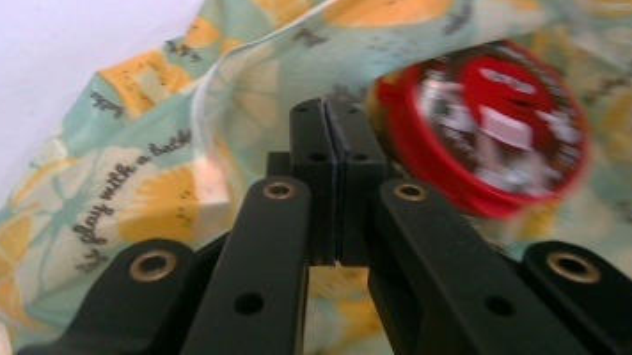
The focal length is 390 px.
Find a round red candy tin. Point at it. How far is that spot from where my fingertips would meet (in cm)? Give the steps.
Where the fingertips would meet: at (313, 125), depth ≈ 10.8 cm
Round red candy tin: at (485, 126), depth ≈ 11.6 cm
Ahead = object depth − fingertip depth = 11.6 − 10.8 = 0.8 cm
Right of the fingertips ≈ 5.2 cm
Down from the fingertips ≈ 0.0 cm
Total distance = √(ahead² + right² + down²) = √(0.8² + 5.2² + 0.0²) = 5.3 cm
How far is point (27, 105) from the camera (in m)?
0.167
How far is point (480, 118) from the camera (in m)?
0.117
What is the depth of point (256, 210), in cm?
7.0
